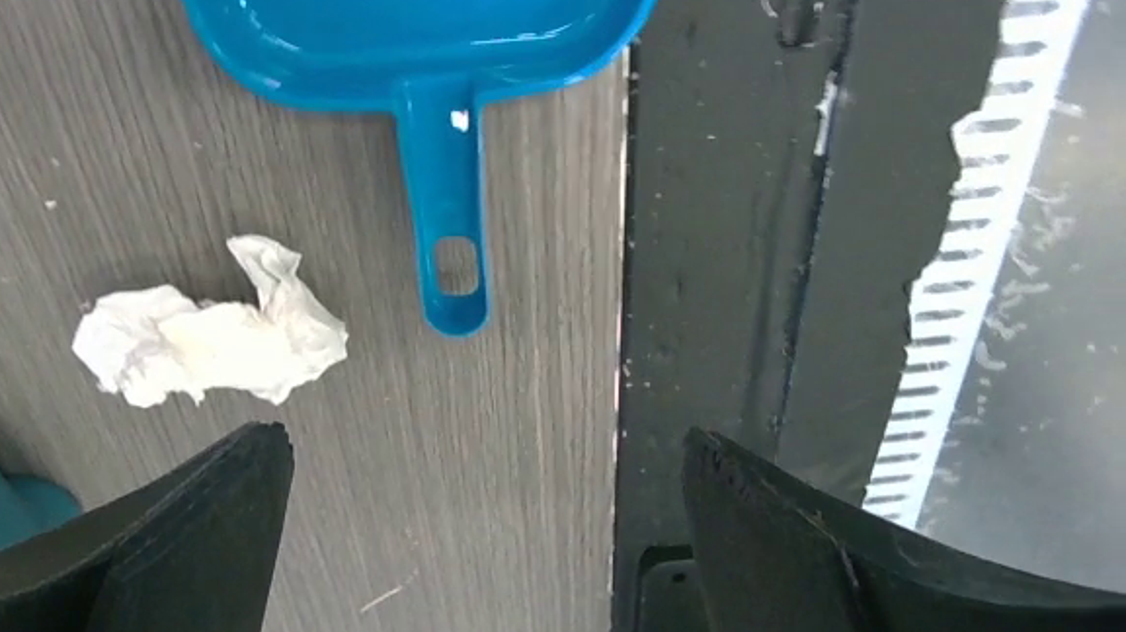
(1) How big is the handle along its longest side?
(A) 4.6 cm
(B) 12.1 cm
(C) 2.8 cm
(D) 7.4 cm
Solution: (D)
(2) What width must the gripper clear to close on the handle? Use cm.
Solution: 1.9 cm.
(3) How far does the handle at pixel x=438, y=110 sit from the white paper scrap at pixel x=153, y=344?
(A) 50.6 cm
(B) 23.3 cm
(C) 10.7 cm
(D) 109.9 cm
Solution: (C)
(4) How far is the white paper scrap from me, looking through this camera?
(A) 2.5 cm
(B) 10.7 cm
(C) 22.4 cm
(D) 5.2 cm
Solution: (C)
